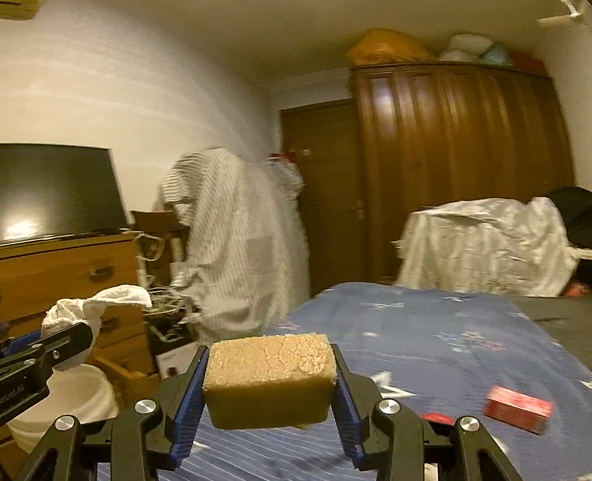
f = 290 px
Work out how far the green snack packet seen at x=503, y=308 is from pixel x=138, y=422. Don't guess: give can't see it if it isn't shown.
can't see it
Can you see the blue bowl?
Nope
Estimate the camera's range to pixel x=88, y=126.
103.1 centimeters
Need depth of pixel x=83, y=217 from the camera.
90.4 centimeters
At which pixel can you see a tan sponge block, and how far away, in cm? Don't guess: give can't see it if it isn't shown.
x=269, y=382, 8.7 centimeters
